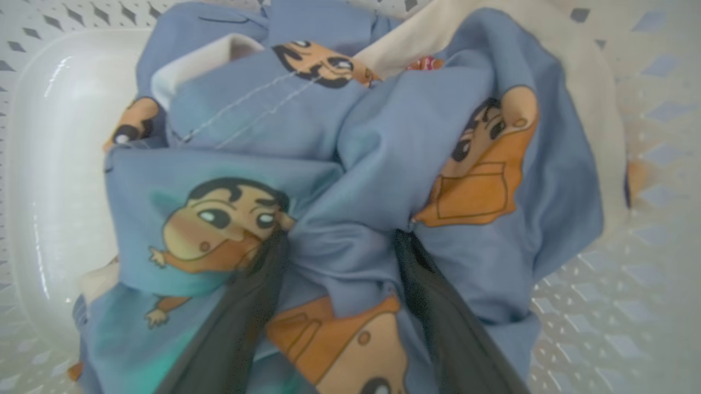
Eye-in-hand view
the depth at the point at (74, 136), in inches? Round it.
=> 5 inches.
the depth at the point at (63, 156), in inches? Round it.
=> 5 inches.
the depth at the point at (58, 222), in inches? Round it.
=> 6 inches.
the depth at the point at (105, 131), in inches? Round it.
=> 6 inches.
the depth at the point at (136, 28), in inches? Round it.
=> 4 inches.
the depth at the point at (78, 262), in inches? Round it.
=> 6 inches.
